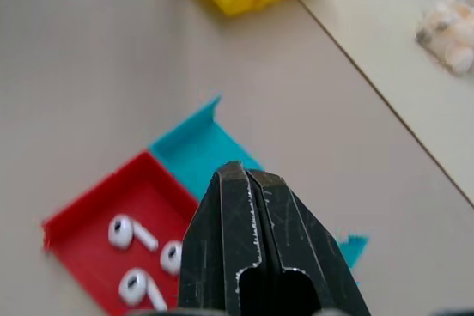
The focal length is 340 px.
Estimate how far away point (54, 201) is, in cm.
20.1
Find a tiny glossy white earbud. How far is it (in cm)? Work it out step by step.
Position in the image: (171, 252)
Opposite edges: (169, 273), (171, 241)
Size in pixels = sqrt((171 - 169)^2 + (273 - 241)^2) = 32 px
Physical size: about 1.8 cm
Depth = focal length * physical size / size in pixels = 340 * 1.8 / 32 = 19.1 cm
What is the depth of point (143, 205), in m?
0.211
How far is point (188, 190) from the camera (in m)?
0.226
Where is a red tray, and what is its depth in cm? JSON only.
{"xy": [141, 191], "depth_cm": 21.3}
